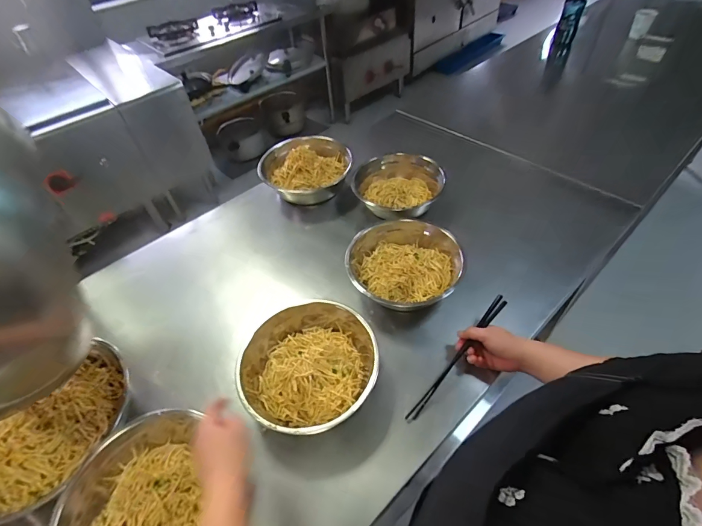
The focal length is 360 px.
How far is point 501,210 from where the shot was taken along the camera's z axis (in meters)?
0.938

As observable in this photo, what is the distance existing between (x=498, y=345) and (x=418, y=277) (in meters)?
0.200

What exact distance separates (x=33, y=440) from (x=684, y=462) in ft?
2.424

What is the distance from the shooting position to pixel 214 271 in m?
0.851

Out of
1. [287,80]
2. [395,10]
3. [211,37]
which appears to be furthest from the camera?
[287,80]

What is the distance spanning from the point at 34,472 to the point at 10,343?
291mm

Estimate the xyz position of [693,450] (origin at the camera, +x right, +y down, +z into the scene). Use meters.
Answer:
(0.165, 0.091, 0.173)

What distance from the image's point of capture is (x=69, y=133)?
138.5 centimetres

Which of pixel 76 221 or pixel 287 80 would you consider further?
pixel 287 80

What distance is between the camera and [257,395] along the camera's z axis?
0.599 metres

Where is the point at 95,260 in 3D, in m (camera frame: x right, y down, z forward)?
(-1.322, -0.013, 1.848)

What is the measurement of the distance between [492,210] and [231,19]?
186.4 centimetres

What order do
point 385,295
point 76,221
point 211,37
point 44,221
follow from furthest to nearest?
1. point 211,37
2. point 76,221
3. point 385,295
4. point 44,221

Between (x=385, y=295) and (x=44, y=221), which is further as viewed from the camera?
(x=385, y=295)

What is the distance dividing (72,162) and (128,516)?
1.496 metres

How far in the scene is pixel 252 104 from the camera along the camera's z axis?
2359mm

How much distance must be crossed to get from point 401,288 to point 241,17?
2.046 metres

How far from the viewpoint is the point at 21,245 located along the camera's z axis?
354 millimetres

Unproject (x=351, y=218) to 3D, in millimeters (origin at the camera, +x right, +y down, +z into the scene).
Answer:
(2, -113, 919)

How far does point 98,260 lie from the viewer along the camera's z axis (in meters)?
1.851

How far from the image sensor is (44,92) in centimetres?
156.3

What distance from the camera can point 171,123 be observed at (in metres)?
1.662

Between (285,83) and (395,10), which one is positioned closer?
(395,10)
